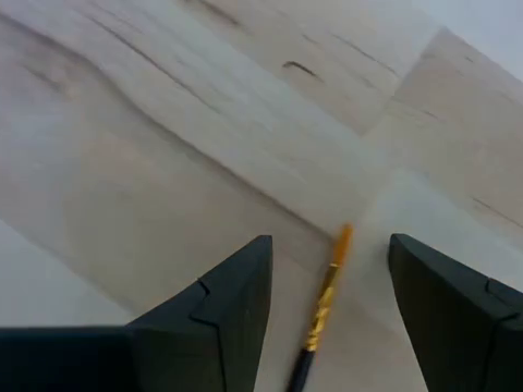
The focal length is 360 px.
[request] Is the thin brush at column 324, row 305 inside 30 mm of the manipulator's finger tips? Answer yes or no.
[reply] yes
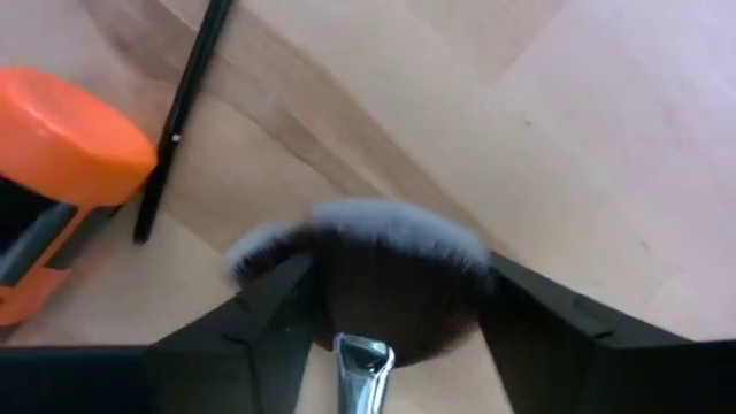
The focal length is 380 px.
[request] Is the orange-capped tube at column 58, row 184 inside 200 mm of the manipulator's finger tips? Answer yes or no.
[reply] yes
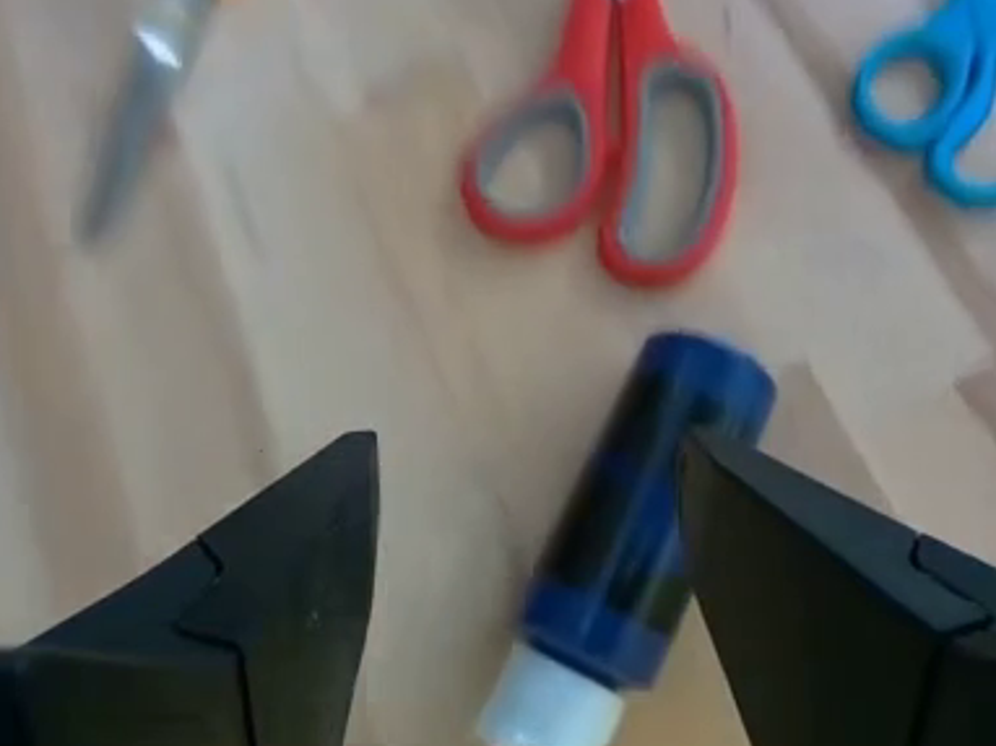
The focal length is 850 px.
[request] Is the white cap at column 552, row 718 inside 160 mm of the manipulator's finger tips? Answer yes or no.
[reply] yes
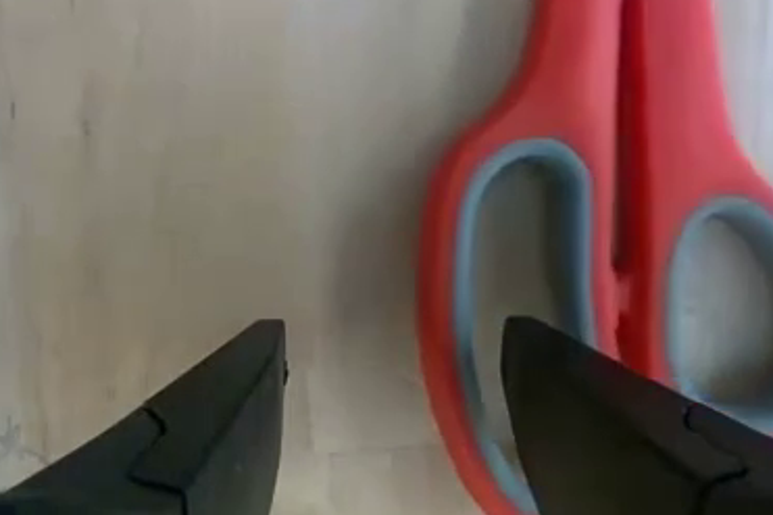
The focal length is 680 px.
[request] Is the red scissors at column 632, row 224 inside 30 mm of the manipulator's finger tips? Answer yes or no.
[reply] no
